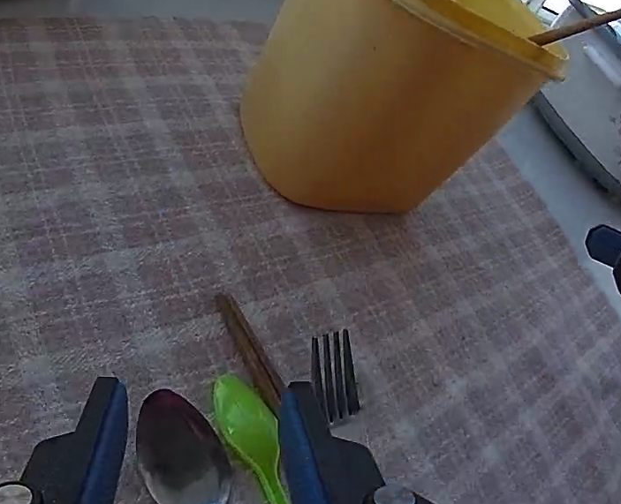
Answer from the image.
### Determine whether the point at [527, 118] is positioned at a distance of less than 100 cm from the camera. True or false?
true

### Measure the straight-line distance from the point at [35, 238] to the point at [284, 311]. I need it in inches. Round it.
about 5 in

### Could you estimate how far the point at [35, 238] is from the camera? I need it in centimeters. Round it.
about 21 cm

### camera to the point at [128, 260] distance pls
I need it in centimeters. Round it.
about 23 cm

